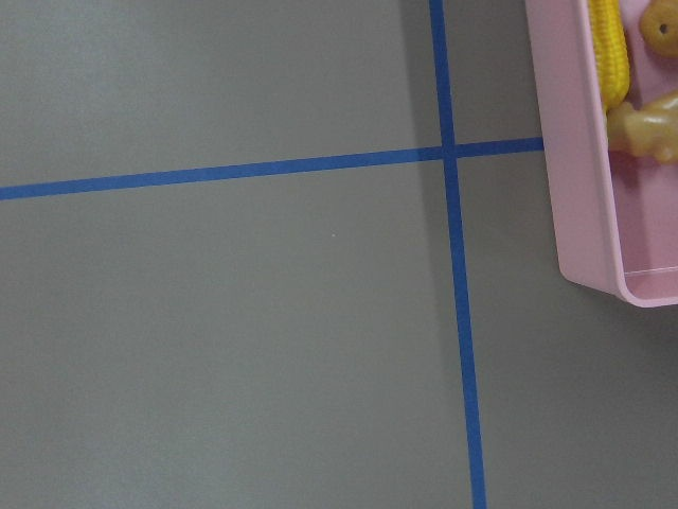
Depth of the corn at (609, 49) from the viewer?
The camera is separated from the corn at (609, 49) by 313mm.
Depth of the point at (608, 329) from the viewer?
The camera is separated from the point at (608, 329) by 357mm.
Depth of the point at (569, 381) from the viewer?
The camera is separated from the point at (569, 381) by 358mm.
Depth of the point at (79, 448) from the viewer?
The camera is separated from the point at (79, 448) by 374mm.
Depth of the point at (479, 250) from the viewer?
The camera is separated from the point at (479, 250) by 362mm.
Depth of the point at (496, 271) from the viewer?
The camera is separated from the point at (496, 271) by 361mm.
For the log: distance between the point at (79, 448) and the corn at (609, 49)?
The point at (79, 448) and the corn at (609, 49) are 467mm apart.
What's the depth of the point at (273, 479) in this frame?
Seen from the camera, the point at (273, 479) lies at a depth of 368mm.
